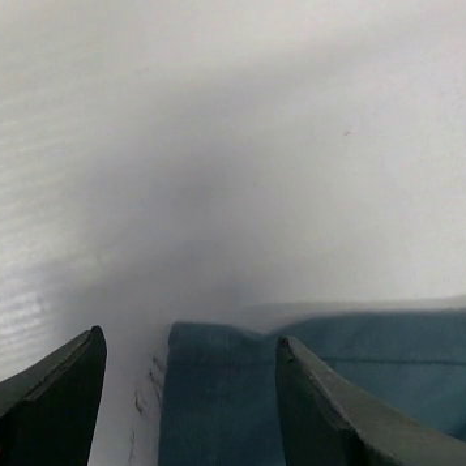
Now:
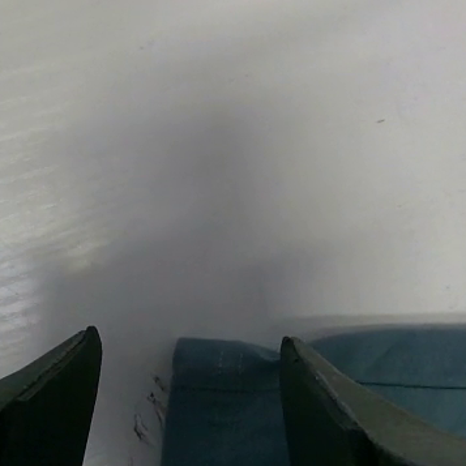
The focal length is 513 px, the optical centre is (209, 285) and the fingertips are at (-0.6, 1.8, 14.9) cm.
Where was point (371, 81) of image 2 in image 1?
[340, 101]
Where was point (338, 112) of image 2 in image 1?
[313, 129]
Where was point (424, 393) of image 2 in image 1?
[390, 368]
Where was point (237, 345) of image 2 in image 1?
[225, 328]
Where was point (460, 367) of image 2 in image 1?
[421, 345]
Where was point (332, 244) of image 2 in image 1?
[310, 243]
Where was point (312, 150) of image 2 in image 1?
[292, 162]
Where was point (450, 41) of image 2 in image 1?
[406, 64]
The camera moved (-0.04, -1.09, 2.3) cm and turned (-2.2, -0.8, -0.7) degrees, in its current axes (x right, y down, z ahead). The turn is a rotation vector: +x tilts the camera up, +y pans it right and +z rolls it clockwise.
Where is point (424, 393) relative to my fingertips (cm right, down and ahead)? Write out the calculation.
In image 1: (390, 368)
Lens distortion: small
Corrected for the turn = (390, 368) rotated by (2.2, 0.8, 0.7) degrees = (396, 351)
Disparity in y = 351 - 393 = -42 px
Pixels from centre = 351 - 285 = 66 px
Depth = (focal length * move down - pixels from centre * move ahead) / disparity = (513 * (-1.09) - 66 * 2.3) / (-42) = (-559.17 - 151.8) / (-42) = -710.97 / (-42) = 16.9 cm
Right of the camera = (x - centre x) * depth / focal length = (424 - 209) * 16.9 / 513 = 7.1 cm
Down from the camera = (y - centre y) * depth / focal length = (393 - 285) * 16.9 / 513 = 3.6 cm
From the fingertips = (right, down, depth) - fingertips = (7.1, 3.6, 16.9) - (-0.6, 1.8, 14.9) = (7.7, 1.8, 2.0) cm
Is that point where the fingertips would close? no
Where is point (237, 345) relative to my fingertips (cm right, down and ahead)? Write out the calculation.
In image 1: (225, 328)
Lens distortion: small
Corrected for the turn = (225, 328) rotated by (2.2, 0.8, 0.7) degrees = (232, 308)
Disparity in y = 308 - 345 = -37 px
Pixels from centre = 308 - 285 = 23 px
Depth = (focal length * move down - pixels from centre * move ahead) / disparity = (513 * (-1.09) - 23 * 2.3) / (-37) = (-559.17 - 52.9) / (-37) = -612.07 / (-37) = 16.5 cm
Right of the camera = (x - centre x) * depth / focal length = (237 - 209) * 16.5 / 513 = 0.9 cm
Down from the camera = (y - centre y) * depth / focal length = (345 - 285) * 16.5 / 513 = 1.9 cm
From the fingertips = (right, down, depth) - fingertips = (0.9, 1.9, 16.5) - (-0.6, 1.8, 14.9) = (1.5, 0.1, 1.6) cm
Is that point where the fingertips would close? maybe
